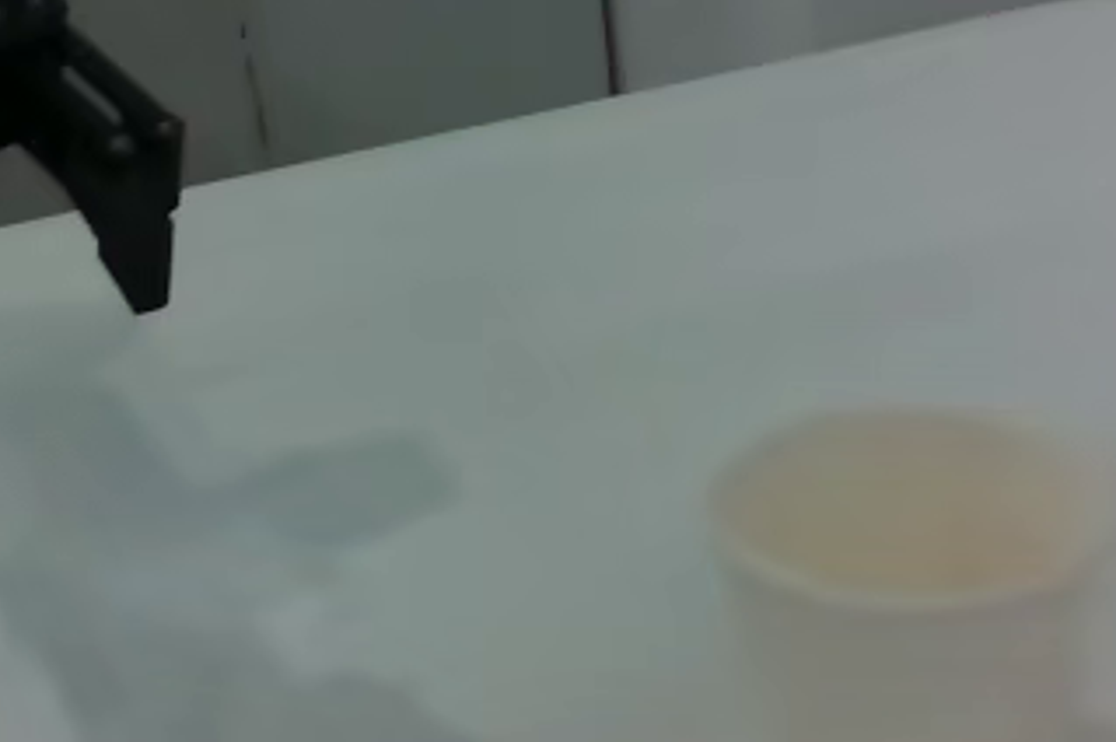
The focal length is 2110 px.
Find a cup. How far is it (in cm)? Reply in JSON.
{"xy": [911, 554], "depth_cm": 43.0}
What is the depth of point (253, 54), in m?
2.11
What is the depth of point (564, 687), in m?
0.51
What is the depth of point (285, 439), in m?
0.64
